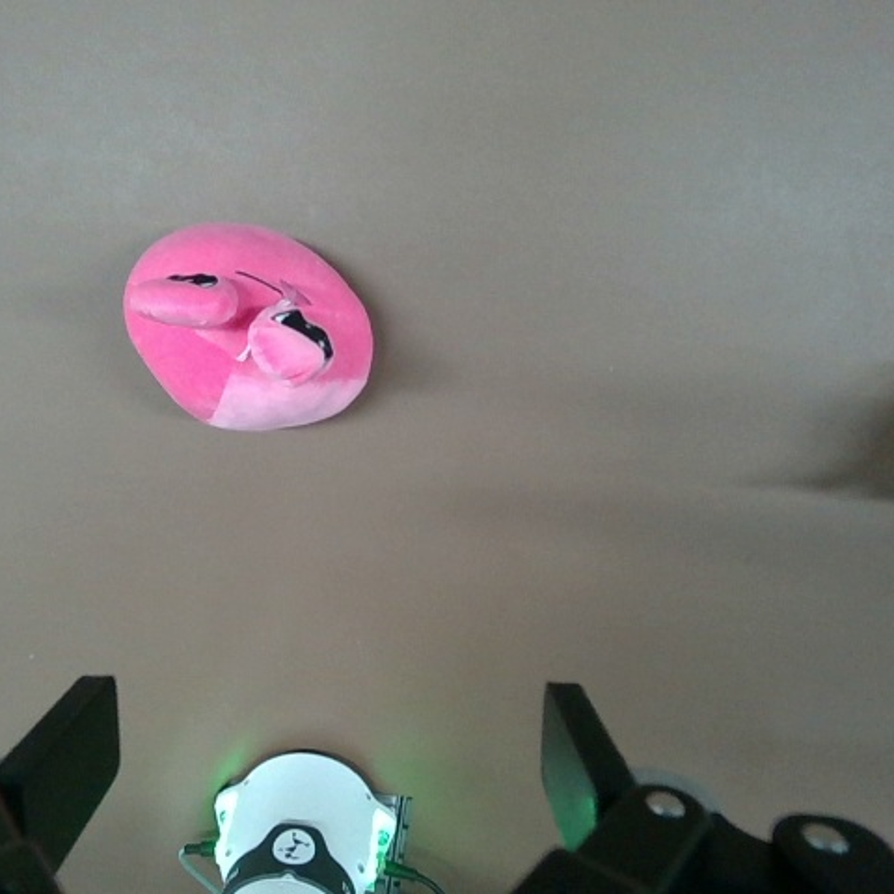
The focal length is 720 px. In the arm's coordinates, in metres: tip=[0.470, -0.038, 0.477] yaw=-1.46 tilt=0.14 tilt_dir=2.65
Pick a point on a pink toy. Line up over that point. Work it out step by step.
Pink toy: at (244, 325)
Going straight down, the gripper lands at: (405, 420)
Error right in the image ≈ -0.093 m
Error up in the image ≈ 0.085 m
Image right, in the arm's axes = (cos(yaw), sin(yaw)) = (cos(-1.46), sin(-1.46)) = (0.111, -0.994)
Image up, in the arm's axes = (-sin(yaw), cos(yaw)) = (0.994, 0.111)
Move = error right × image right + error up × image up = -0.093 × (0.111, -0.994) + 0.085 × (0.994, 0.111) = (0.074, 0.102) m
Target = tip + move = (0.470, -0.038) + (0.074, 0.102) = (0.544, 0.064) m
Distance to move = √(0.074² + 0.102²) = 0.126 m
Lined up already (within 0.02 m)? 0.126 ≥ 0.02, so no
